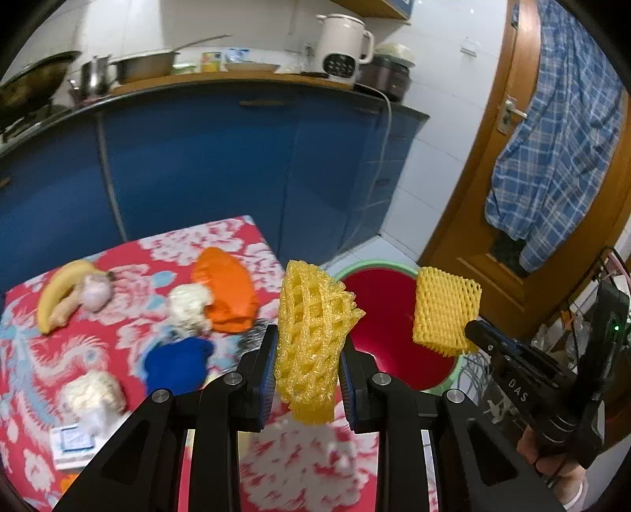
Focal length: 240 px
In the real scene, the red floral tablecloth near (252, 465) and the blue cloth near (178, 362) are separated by 12.1 cm, point to point.
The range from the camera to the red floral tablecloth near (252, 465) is 16.5 cm.
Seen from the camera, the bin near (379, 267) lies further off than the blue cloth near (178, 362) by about 21.9 cm.
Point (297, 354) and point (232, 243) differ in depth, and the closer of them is point (297, 354).
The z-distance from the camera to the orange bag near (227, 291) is 26.5 cm.
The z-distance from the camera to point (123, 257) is 31.0 cm.
